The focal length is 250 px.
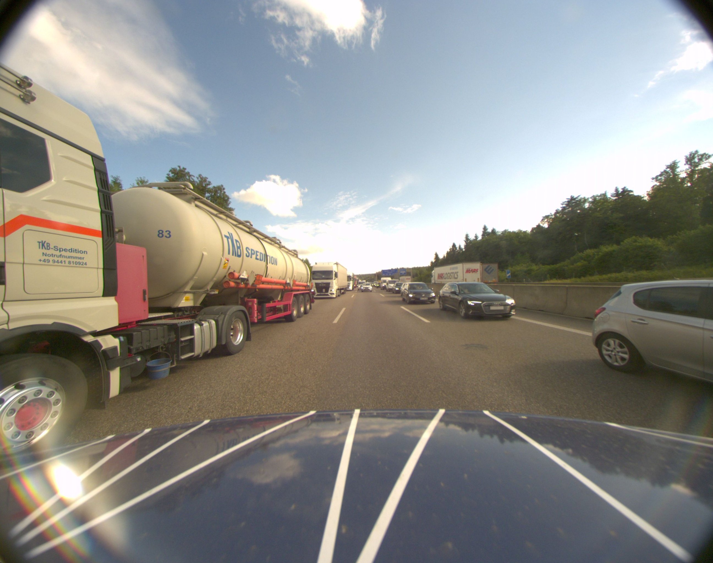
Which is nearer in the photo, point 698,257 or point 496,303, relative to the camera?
point 496,303

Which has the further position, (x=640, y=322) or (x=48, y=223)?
(x=640, y=322)

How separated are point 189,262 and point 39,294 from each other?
2.34 m

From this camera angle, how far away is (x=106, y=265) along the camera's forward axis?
2.98 meters

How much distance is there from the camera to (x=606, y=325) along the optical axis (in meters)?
4.05

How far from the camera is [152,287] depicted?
4.39 m

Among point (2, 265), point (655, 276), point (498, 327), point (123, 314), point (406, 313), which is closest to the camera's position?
point (2, 265)

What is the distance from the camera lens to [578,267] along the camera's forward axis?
1713 inches

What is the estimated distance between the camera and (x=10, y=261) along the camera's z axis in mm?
2105

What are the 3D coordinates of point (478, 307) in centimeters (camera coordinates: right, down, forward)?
(444, 86, 920)

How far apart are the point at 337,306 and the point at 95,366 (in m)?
15.4

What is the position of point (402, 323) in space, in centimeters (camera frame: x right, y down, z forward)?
(179, 158, 1013)

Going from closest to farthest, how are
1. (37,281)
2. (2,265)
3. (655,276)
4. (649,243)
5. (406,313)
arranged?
(2,265) < (37,281) < (406,313) < (655,276) < (649,243)

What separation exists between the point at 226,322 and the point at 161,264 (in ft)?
5.34

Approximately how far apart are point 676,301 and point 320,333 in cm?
768

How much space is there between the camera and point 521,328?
8449mm

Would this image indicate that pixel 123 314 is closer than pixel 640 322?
Yes

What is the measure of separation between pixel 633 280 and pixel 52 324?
40784 mm

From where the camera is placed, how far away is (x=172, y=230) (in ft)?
14.6

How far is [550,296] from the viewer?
35.8 ft

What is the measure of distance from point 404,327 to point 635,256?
42.5 metres

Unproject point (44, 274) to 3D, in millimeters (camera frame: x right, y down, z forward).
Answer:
(-2911, -94, 2324)

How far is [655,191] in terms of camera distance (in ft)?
196
